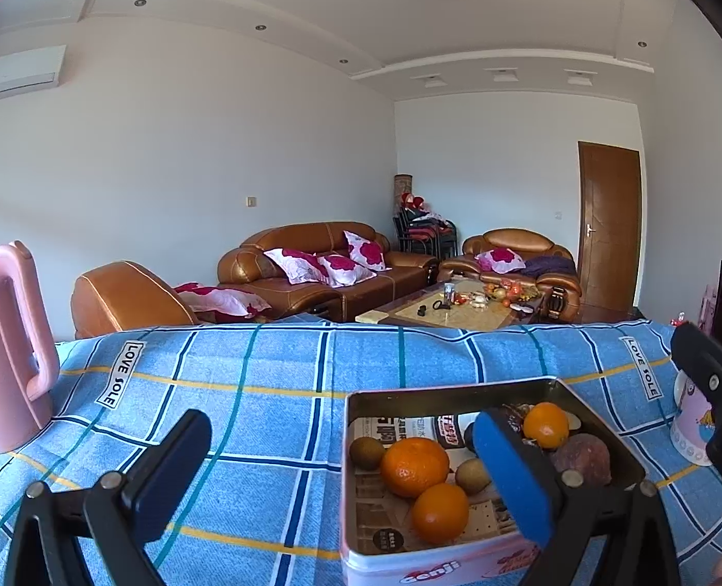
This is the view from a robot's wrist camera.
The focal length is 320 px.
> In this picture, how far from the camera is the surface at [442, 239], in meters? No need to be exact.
That's 3.86 meters.
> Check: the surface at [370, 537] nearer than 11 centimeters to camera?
No.
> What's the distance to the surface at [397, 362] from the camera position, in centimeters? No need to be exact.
Maybe 30 centimeters.
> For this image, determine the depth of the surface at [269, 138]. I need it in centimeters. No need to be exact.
Close to 263 centimeters.
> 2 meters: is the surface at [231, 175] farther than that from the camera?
Yes.
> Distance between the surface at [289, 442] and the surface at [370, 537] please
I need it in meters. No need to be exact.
0.12 meters or so.
